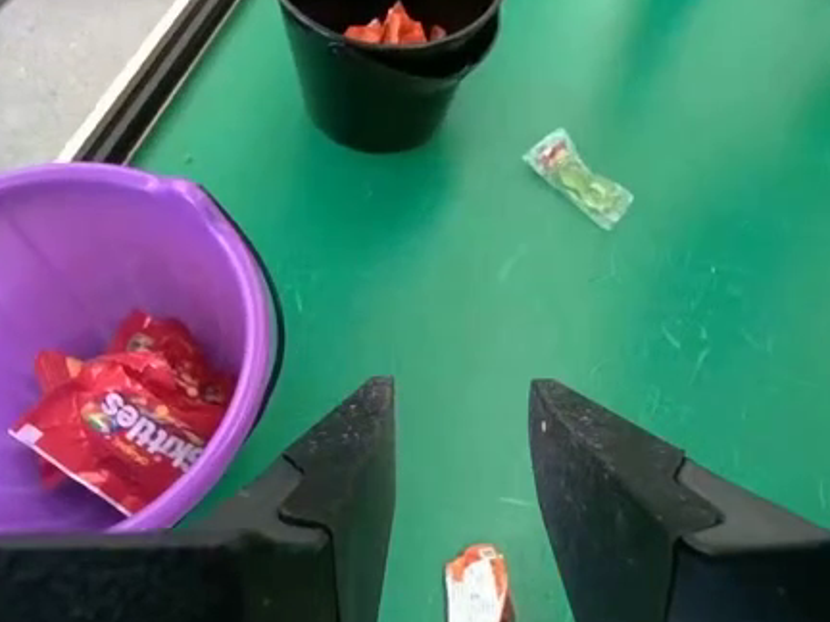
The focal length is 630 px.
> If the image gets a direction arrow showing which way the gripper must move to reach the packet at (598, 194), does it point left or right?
Right
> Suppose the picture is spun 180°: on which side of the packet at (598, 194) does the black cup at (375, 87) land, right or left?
Right
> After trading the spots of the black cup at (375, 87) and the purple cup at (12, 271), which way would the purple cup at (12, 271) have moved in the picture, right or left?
Right
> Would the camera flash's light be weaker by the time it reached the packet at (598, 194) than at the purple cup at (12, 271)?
Yes
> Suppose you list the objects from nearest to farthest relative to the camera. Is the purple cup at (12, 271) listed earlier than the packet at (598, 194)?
Yes
